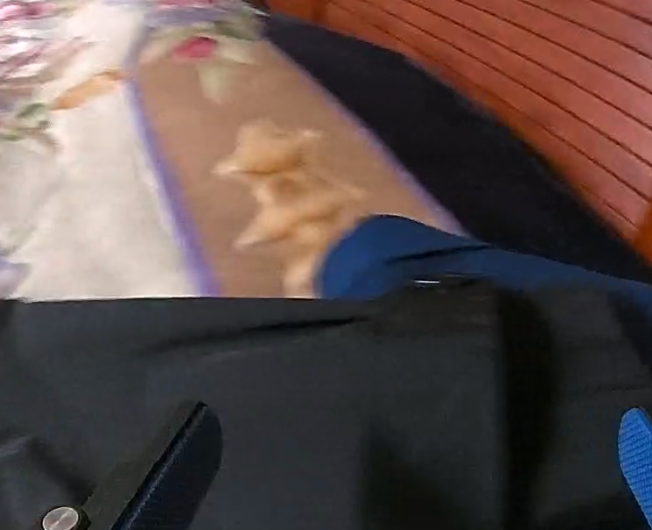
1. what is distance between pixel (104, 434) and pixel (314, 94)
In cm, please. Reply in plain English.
The vector from pixel (104, 434) to pixel (314, 94) has a length of 35.4cm.
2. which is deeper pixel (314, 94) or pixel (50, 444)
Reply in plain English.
Of pixel (314, 94) and pixel (50, 444), the more distant from the viewpoint is pixel (314, 94).
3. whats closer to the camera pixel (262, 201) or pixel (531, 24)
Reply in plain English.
Depth-wise, of pixel (262, 201) and pixel (531, 24), the nearer is pixel (262, 201).
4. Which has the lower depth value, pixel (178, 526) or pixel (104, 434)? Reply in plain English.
Of pixel (178, 526) and pixel (104, 434), the lower depth value goes to pixel (178, 526).
